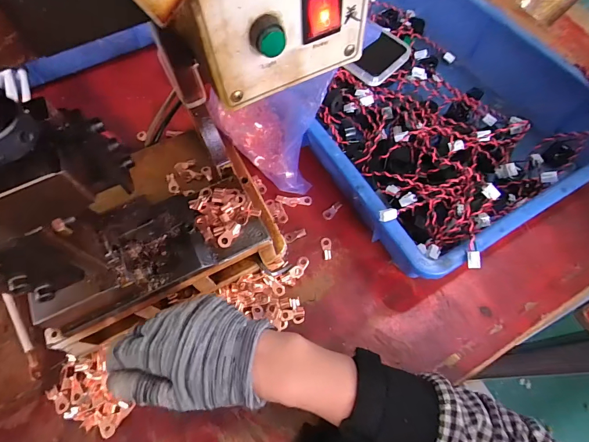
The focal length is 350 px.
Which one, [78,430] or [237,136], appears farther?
[237,136]

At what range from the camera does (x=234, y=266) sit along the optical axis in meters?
0.362

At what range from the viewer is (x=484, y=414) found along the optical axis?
25.9cm

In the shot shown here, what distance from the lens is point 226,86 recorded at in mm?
204

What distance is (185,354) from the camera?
0.239 m

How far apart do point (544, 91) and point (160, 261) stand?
44.8 cm

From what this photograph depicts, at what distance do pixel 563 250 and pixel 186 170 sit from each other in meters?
0.420

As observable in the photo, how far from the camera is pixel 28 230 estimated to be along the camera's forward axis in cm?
18.1

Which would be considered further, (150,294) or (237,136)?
(237,136)

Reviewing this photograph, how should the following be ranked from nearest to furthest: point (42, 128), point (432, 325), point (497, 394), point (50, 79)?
point (42, 128), point (432, 325), point (50, 79), point (497, 394)

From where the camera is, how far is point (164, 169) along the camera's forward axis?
42.2cm

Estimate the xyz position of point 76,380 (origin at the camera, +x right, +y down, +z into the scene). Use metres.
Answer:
(-0.205, 0.150, 0.332)

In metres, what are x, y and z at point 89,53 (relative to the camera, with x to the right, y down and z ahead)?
(-0.284, -0.232, 0.487)

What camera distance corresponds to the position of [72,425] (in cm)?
31.8

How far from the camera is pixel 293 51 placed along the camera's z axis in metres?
0.205

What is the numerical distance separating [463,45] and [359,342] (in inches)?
17.03

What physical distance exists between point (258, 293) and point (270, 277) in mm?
20

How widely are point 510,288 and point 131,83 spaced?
0.548 metres

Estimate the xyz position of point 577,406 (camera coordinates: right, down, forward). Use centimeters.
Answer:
(69.6, 45.7, 84.9)

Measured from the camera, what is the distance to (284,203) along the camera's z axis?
0.408 m

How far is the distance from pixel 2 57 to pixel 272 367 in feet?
0.759

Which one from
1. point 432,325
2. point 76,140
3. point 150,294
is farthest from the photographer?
point 432,325

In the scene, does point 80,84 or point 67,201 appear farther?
point 80,84
